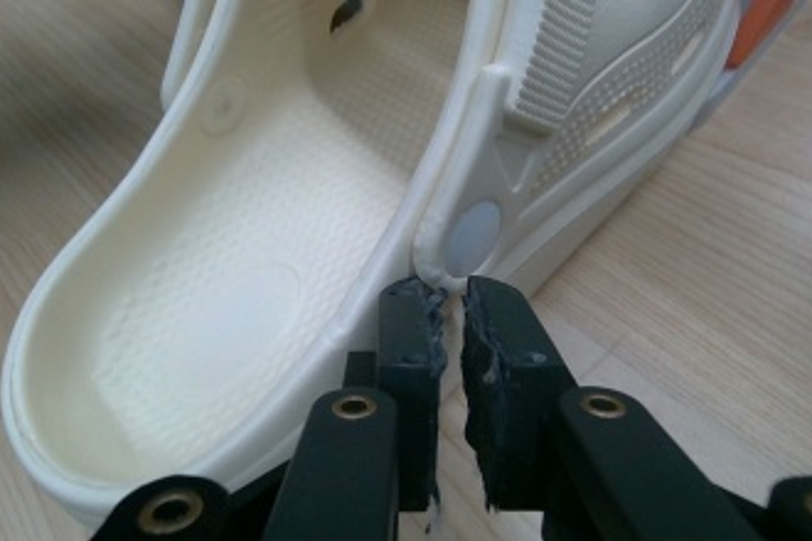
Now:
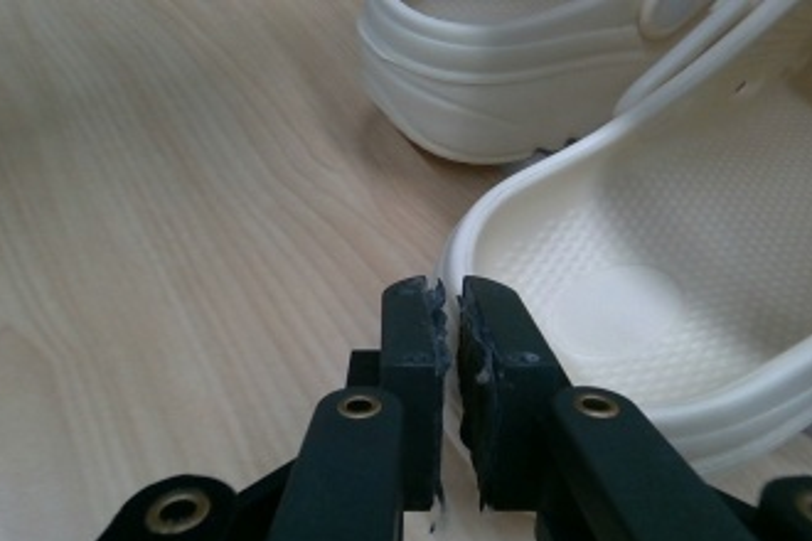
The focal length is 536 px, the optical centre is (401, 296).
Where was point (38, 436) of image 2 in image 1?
out of view
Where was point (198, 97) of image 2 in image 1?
[71, 32]
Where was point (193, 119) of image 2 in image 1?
[70, 51]
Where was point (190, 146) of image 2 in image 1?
[72, 72]
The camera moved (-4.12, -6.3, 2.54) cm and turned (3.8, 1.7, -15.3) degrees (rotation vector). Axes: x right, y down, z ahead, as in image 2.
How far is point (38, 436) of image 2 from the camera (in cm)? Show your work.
Match in image 1: out of view, so can't triangulate
Depth by eye ≈ 15.8 cm
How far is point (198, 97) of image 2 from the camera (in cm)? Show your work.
Match in image 1: (71, 32)
Lens distortion: small
Without the rotation = (71, 32) rotated by (-3.8, -1.7, 15.3) degrees = (137, -7)
Shift in y = -7 - 97 = -104 px
Pixels from centre = -7 - 296 = -303 px
Depth = (focal length · move down - pixels from centre · move ahead) / shift = (536 · (-6.3) - (-303) · 2.54) / (-104) = (-3376.8 - (-769.62)) / (-104) = -2607.18 / (-104) = 25.1 cm
